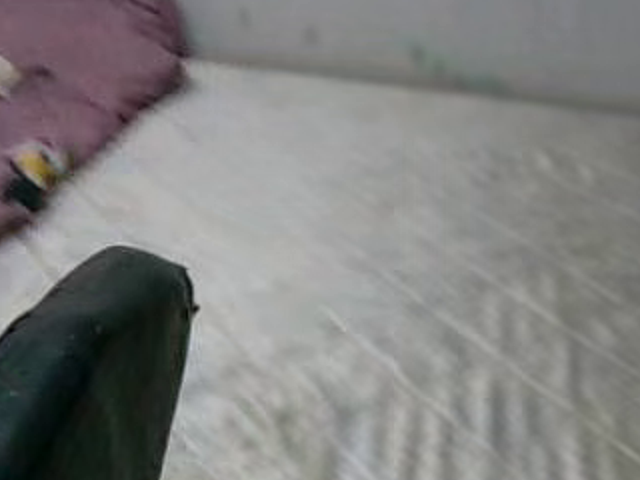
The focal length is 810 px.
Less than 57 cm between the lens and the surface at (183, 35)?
no
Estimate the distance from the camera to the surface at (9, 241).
around 88.2 cm
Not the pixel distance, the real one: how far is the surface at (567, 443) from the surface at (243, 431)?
around 25.8 cm
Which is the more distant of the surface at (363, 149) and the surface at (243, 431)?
the surface at (363, 149)
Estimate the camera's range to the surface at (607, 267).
around 87.8 cm
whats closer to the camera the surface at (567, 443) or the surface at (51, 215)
the surface at (567, 443)
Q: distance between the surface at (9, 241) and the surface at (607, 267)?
around 64.1 cm
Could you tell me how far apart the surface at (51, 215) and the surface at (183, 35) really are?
around 57.7 cm
